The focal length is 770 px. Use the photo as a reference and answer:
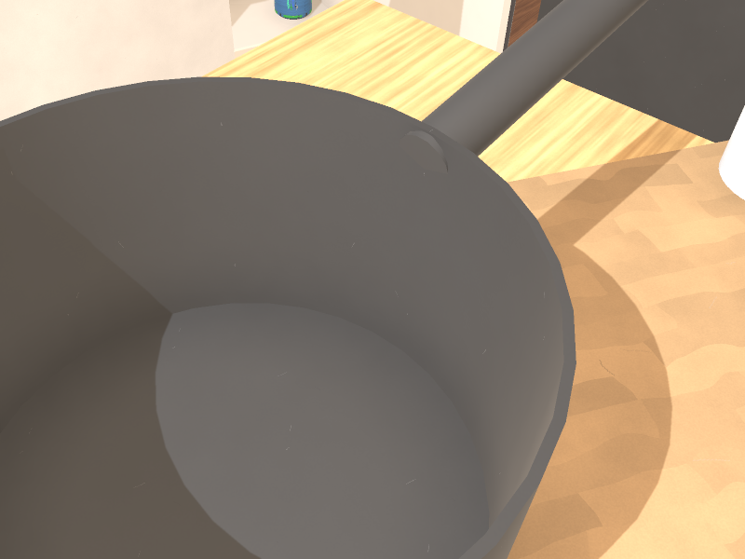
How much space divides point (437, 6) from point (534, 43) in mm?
1053

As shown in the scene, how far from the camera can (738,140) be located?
40.7 centimetres

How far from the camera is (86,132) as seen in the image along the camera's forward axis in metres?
0.27

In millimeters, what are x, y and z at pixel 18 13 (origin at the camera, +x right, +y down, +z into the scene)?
(-243, -182, 530)

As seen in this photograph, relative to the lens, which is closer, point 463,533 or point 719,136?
point 463,533

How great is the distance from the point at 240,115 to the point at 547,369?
143 mm

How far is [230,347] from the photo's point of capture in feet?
1.07

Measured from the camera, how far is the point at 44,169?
0.26 metres

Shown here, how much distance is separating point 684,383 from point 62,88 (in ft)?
1.60

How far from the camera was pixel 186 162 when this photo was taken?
0.29 m

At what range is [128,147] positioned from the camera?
276 mm

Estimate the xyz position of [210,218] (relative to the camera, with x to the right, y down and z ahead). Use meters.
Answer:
(-0.065, -0.024, 0.309)

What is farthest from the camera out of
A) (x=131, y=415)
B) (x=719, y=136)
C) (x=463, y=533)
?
(x=719, y=136)

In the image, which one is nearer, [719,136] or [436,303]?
[436,303]

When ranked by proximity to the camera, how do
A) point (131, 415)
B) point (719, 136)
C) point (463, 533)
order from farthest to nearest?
1. point (719, 136)
2. point (131, 415)
3. point (463, 533)

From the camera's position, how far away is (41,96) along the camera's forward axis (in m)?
0.57

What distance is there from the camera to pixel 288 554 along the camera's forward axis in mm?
266

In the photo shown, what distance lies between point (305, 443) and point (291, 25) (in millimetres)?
1366

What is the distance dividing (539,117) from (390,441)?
24.4 cm

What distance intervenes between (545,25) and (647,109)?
0.61 m

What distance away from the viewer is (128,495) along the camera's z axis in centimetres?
27.9

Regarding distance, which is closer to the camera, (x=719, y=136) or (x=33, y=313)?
(x=33, y=313)

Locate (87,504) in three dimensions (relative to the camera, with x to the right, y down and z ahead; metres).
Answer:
(-0.102, 0.080, 0.276)
